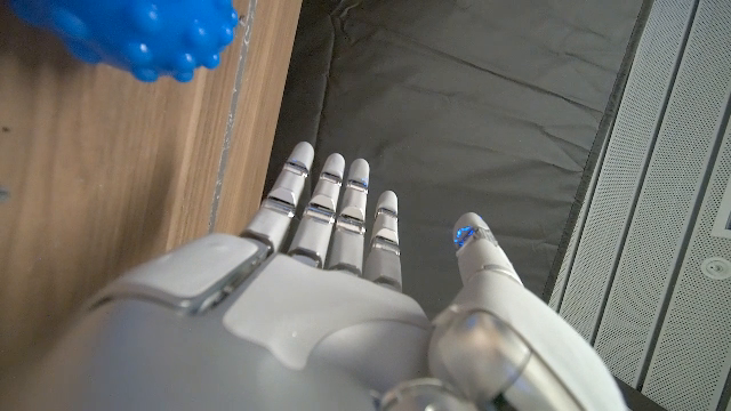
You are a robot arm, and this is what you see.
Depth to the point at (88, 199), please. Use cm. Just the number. 12.5
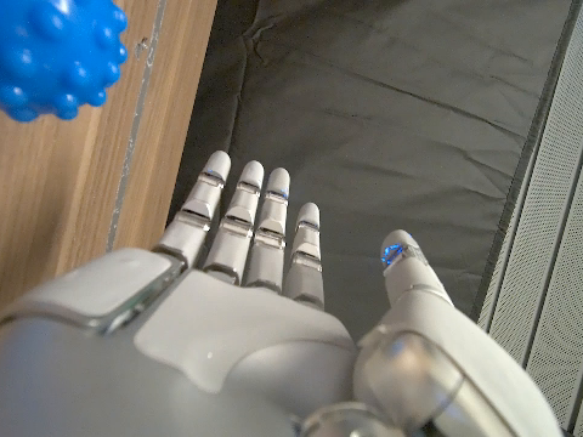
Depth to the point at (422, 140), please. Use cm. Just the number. 65.7
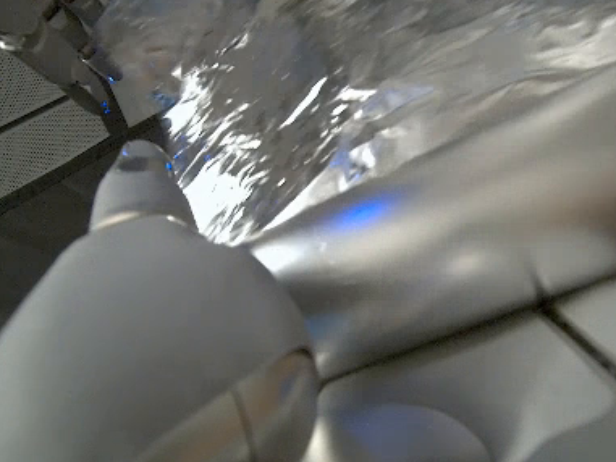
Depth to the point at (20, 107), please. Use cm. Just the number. 129.1
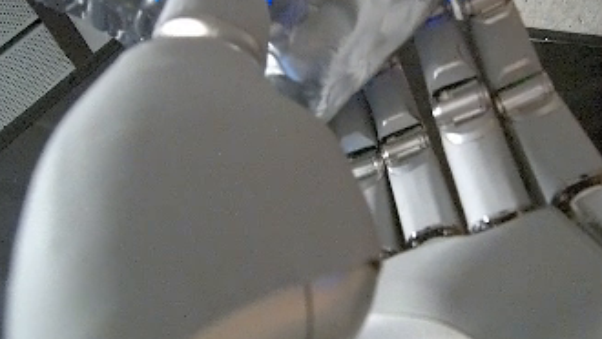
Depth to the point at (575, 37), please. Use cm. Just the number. 64.4
